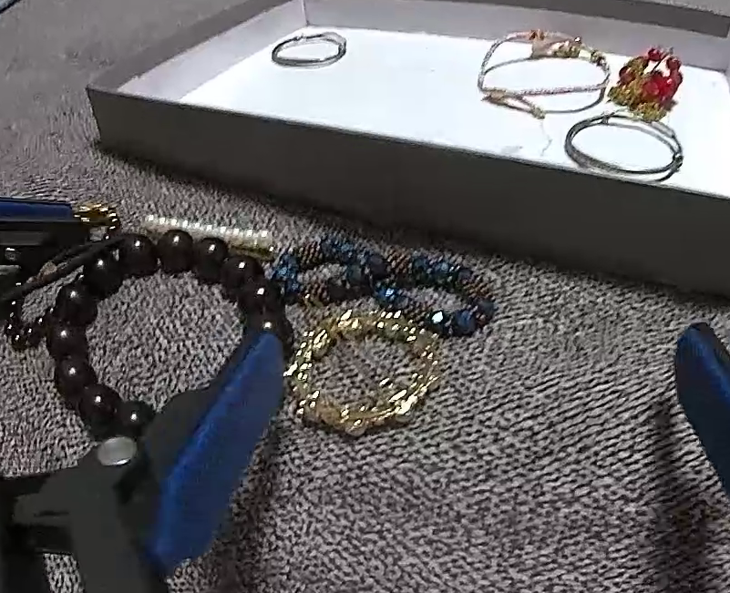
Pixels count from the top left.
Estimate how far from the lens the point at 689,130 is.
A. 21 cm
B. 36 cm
A.

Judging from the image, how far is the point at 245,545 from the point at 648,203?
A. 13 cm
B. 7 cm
A.

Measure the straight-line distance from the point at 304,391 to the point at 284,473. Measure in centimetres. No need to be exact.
2 cm

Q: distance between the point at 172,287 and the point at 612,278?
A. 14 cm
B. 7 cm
A.

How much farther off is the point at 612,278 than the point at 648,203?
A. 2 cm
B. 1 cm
A.

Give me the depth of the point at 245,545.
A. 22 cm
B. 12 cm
B.

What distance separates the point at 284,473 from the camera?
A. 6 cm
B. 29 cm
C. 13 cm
C.

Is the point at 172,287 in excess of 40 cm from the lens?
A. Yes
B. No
B.

